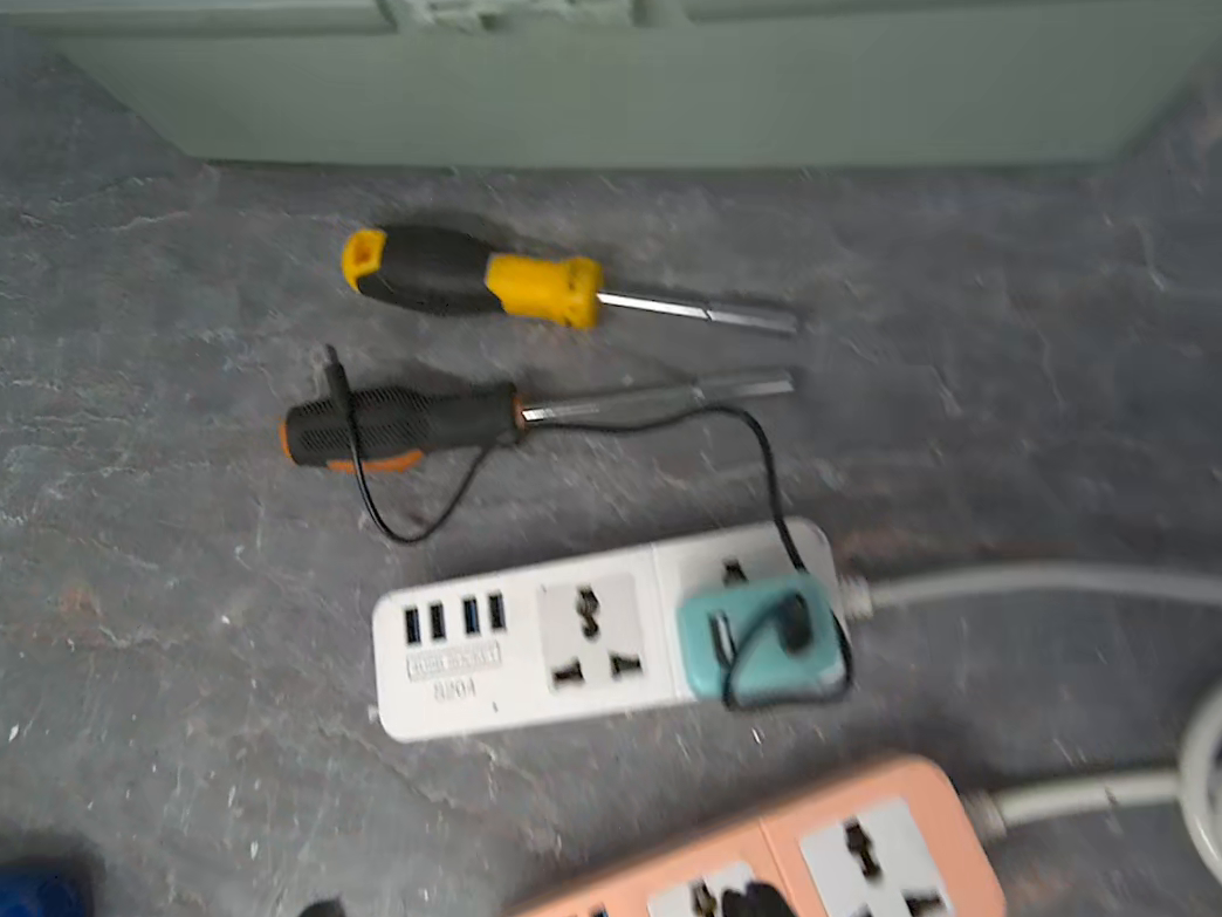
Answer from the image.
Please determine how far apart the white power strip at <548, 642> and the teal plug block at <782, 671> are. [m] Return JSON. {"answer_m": 0.085}
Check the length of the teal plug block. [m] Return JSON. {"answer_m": 0.042}
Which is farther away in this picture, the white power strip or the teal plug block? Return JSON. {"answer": "white power strip"}
